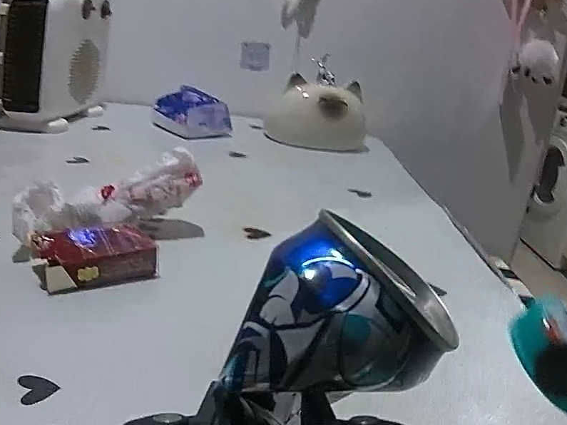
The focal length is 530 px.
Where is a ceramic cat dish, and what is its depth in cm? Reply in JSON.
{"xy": [319, 115], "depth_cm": 82.9}
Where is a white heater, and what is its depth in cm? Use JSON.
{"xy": [55, 59], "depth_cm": 70.6}
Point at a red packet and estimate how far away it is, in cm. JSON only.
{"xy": [97, 255], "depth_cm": 36.9}
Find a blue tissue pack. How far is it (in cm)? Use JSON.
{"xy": [192, 113], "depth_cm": 79.2}
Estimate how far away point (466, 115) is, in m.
1.030
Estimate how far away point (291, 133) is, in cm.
84.7
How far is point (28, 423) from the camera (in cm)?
24.2
